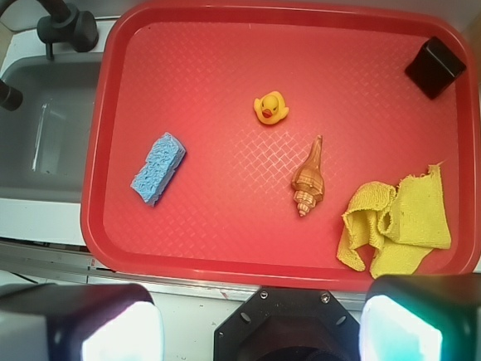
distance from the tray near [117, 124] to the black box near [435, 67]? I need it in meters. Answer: about 0.346 meters
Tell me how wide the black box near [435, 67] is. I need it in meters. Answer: about 0.047 meters
